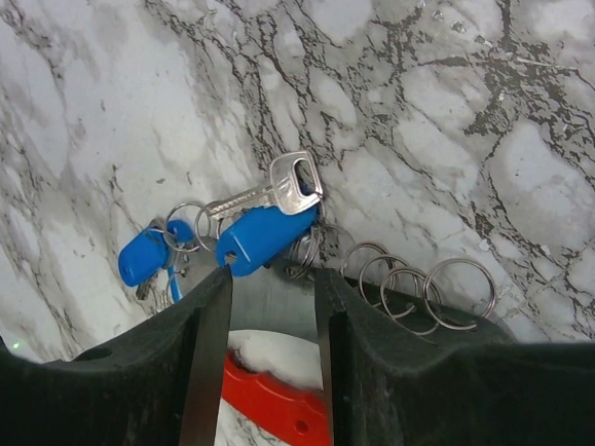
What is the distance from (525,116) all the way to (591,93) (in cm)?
1.7

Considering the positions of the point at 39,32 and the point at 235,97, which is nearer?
the point at 235,97

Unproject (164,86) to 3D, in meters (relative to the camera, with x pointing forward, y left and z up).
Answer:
(0.190, 0.063, 0.064)

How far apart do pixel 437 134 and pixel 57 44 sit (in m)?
0.21

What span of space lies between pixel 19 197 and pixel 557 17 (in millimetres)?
312

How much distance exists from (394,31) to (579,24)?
5.2 centimetres

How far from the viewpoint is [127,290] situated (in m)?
0.23

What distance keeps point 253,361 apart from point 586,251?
14.3cm

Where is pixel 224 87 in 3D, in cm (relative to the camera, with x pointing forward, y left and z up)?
(17.4, 3.2, 5.8)

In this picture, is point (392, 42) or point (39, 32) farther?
point (39, 32)

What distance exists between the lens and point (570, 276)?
0.12m

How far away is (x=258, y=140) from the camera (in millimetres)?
170

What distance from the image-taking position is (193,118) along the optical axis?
0.18m

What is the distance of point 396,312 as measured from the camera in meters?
0.15

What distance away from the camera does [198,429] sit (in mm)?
92

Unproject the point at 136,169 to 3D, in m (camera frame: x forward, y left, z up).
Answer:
(0.210, 0.085, 0.028)

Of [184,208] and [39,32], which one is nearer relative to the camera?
[184,208]

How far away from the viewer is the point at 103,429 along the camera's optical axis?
0.172ft

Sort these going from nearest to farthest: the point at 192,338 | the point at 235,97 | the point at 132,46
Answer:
1. the point at 192,338
2. the point at 235,97
3. the point at 132,46

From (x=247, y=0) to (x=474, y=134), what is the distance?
103mm

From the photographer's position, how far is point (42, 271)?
0.28 m

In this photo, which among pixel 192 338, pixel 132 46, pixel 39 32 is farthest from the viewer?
pixel 39 32

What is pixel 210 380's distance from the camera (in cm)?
10.5
